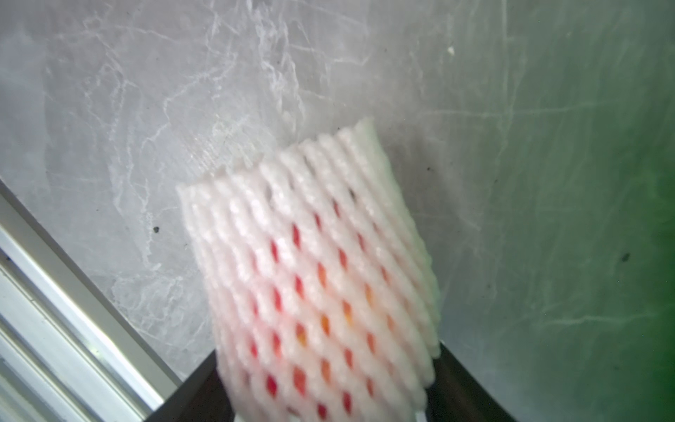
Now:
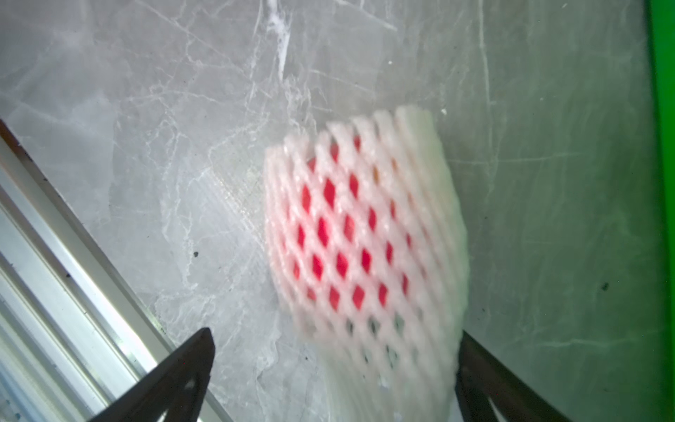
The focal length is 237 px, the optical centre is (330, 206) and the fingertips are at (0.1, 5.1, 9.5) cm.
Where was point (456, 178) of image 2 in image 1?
[463, 133]
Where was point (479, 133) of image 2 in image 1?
[492, 78]
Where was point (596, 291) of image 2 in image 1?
[615, 263]
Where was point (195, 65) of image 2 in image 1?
out of view
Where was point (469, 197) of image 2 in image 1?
[478, 156]
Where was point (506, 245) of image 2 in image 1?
[517, 213]
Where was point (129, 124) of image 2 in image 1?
[62, 70]
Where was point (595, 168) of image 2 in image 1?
[625, 120]
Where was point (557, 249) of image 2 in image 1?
[575, 217]
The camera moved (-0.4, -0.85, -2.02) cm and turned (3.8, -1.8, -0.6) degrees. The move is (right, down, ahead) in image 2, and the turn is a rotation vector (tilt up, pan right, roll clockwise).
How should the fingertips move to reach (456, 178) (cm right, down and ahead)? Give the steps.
In image 1: (463, 133)
Lens distortion: small, but non-square pixels can throw off triangulation
Depth by eye ~ 12.6 cm
Right of the camera = (x - centre x) * depth / focal length = (456 - 330) * 12.6 / 237 = 6.7 cm
Down from the camera = (y - centre y) * depth / focal length = (178 - 206) * 12.6 / 237 = -1.5 cm
From the fingertips = (right, down, depth) - fingertips = (6.7, -1.5, 12.6) - (0.1, 5.1, 9.5) = (6.6, -6.6, 3.1) cm
Between the fingers? no
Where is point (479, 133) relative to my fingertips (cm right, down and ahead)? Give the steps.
In image 1: (492, 78)
Lens distortion: small
With the camera's turn undone = (492, 78) rotated by (-3.8, 1.8, 0.6) degrees = (499, 97)
Parallax in y = 97 - 133 = -36 px
Pixels from centre = 97 - 206 = -109 px
Depth = (focal length * move down - pixels from centre * move ahead) / parallax = (237 * (-0.85) - (-109) * (-2.02)) / (-36) = (-201.45 - 220.18) / (-36) = -421.63 / (-36) = 11.7 cm
Right of the camera ~ 7.4 cm
Down from the camera ~ -3.3 cm
From the fingertips = (right, down, depth) - fingertips = (7.4, -3.3, 11.7) - (0.1, 5.1, 9.5) = (7.3, -8.4, 2.2) cm
Between the fingers? no
